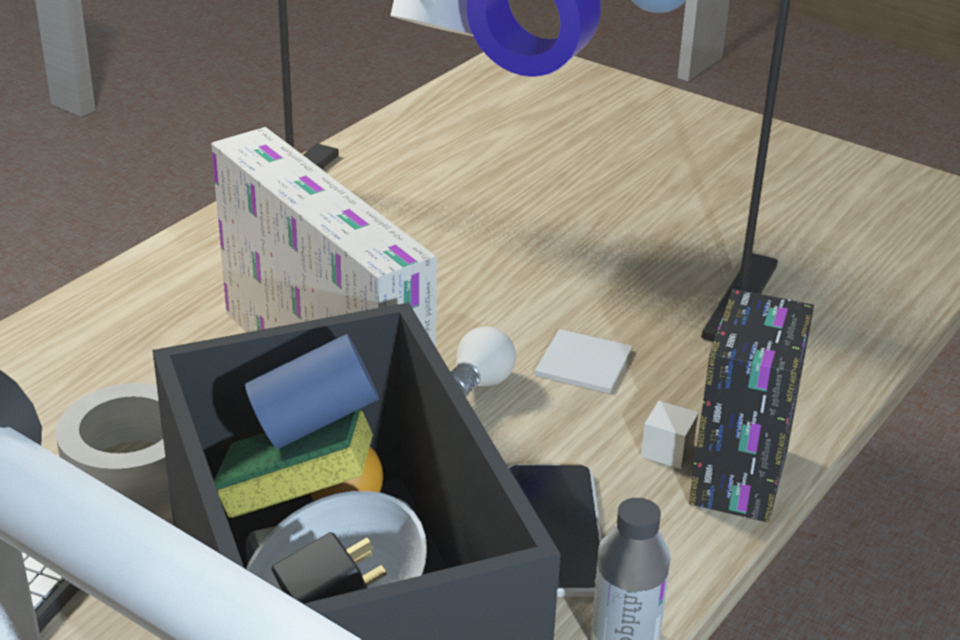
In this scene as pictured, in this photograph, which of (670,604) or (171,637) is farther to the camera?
(670,604)

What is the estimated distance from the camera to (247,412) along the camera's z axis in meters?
1.151

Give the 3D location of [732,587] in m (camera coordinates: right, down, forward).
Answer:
(0.196, 0.207, 1.153)

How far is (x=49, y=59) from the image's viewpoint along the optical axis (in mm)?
3482

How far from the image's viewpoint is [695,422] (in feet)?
4.179

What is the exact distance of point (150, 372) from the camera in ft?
4.469

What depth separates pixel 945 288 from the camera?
1.514 meters

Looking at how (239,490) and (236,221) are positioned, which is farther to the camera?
(236,221)

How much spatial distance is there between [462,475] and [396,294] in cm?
18.3

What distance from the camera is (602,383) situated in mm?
1357

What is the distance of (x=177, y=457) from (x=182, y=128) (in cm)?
252.1

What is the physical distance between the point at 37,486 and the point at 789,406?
2.175 ft

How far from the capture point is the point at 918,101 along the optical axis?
3700 mm

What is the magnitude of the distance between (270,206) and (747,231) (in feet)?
1.520

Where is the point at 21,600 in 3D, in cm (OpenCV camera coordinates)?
(-22.0, 13.5, 71.4)

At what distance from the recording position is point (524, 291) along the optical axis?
1.490m

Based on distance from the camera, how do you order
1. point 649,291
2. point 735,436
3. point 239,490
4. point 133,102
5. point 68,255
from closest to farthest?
point 239,490 < point 735,436 < point 649,291 < point 68,255 < point 133,102
